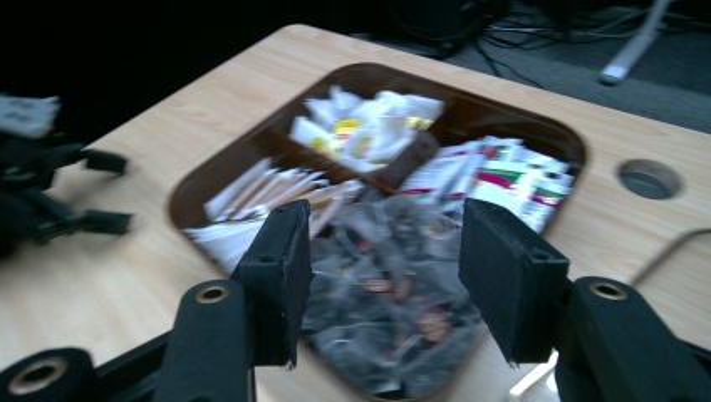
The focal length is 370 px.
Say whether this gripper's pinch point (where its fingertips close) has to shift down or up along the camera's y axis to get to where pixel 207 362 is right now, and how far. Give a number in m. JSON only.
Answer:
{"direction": "down", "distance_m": 0.016}

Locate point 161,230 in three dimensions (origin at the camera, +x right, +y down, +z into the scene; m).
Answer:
(-0.188, 0.029, 0.354)

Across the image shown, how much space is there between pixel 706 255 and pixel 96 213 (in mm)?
498

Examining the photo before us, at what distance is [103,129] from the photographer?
107.6 cm

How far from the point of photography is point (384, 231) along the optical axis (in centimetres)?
25.5

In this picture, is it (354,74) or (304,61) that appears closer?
(354,74)

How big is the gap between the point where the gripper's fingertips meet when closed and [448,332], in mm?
125

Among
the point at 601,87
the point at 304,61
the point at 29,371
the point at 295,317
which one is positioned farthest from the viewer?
the point at 601,87

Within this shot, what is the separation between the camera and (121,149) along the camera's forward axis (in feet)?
1.48

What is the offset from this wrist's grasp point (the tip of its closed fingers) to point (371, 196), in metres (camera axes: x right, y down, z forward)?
(0.004, -0.010, 0.168)

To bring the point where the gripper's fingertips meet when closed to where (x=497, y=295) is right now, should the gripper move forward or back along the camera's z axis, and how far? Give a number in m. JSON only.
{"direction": "back", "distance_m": 0.031}

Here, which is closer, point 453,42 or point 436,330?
point 436,330

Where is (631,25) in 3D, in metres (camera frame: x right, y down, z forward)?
(1.259, -0.797, 1.648)

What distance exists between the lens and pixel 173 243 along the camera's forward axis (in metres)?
0.34

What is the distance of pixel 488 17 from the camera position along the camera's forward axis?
173.5 cm

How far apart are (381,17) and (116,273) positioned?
5.178 ft

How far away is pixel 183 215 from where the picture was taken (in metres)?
0.29

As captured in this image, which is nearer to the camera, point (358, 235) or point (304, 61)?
point (358, 235)

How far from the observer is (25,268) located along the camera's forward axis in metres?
0.34

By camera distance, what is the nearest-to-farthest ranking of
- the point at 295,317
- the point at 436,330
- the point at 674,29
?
the point at 295,317, the point at 436,330, the point at 674,29

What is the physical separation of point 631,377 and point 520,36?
201.3cm

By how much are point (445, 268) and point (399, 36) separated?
163.6cm

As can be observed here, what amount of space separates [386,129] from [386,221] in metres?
0.11

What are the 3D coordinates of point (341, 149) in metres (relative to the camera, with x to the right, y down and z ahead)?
(-0.012, -0.046, 0.327)

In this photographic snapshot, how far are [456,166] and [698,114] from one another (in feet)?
4.84

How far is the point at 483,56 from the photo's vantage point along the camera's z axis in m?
1.66

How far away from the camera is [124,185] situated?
1.332 ft
